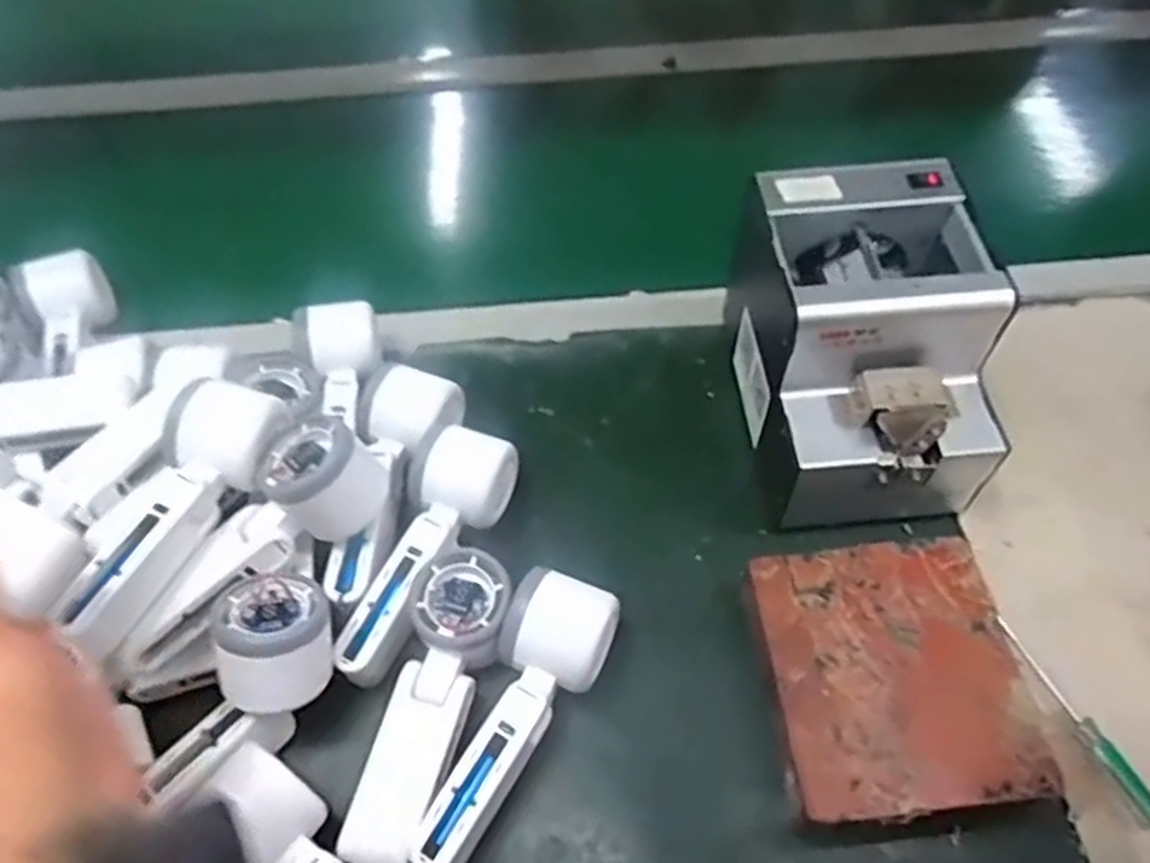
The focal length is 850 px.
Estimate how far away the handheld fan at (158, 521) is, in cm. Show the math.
Opposite edges: (250, 388), (82, 651)
True size ≈ 17.6 cm
Size in the image = √((250 - 82)² + (651 - 388)²) = 312 px
Depth = focal length · true size / size in the image = 850 · 17.6 / 312 = 47.9 cm
